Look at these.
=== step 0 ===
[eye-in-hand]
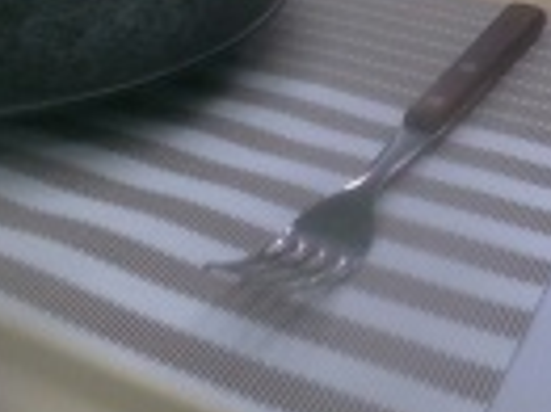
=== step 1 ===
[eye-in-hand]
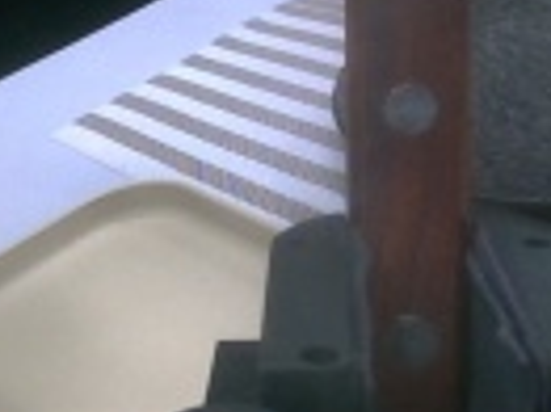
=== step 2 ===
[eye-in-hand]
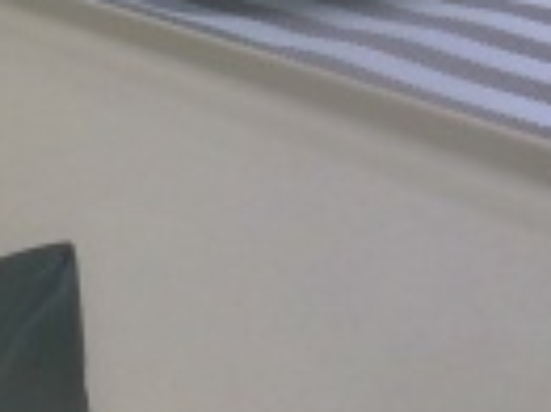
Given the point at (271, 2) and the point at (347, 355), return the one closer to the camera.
the point at (347, 355)
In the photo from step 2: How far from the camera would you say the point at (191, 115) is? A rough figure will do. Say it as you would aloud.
twenty-eight centimetres
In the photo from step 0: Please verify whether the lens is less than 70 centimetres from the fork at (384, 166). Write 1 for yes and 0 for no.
1
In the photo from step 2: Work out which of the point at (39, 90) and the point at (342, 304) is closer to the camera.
the point at (342, 304)
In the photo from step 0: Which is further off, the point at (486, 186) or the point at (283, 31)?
the point at (283, 31)
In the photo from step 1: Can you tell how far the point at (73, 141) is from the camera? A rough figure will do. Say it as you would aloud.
forty-five centimetres
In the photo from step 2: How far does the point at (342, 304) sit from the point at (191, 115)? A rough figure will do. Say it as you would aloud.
ten centimetres
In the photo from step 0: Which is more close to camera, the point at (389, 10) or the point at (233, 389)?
the point at (233, 389)
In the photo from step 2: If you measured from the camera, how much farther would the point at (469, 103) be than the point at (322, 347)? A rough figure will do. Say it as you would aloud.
eight centimetres
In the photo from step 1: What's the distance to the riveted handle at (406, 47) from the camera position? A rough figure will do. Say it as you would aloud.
nine centimetres
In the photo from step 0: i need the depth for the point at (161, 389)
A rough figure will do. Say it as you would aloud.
twenty centimetres
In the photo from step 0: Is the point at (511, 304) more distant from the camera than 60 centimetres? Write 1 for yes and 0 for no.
0
